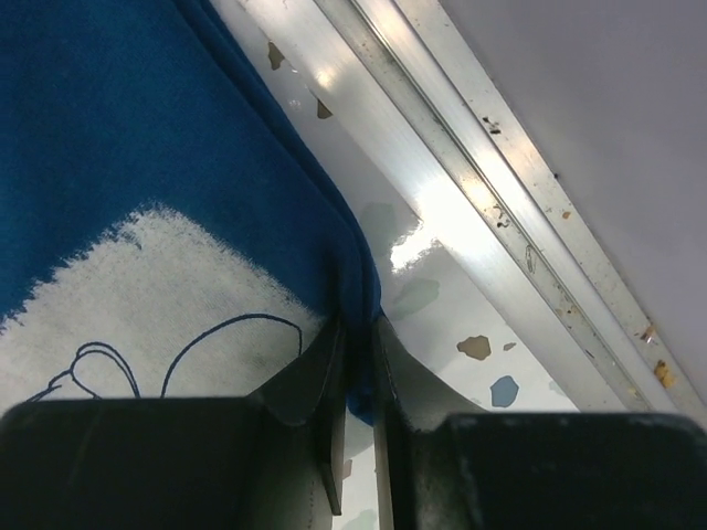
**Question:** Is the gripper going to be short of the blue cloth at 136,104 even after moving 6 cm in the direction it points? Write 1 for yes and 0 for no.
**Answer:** 0

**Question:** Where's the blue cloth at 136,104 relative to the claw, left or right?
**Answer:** left

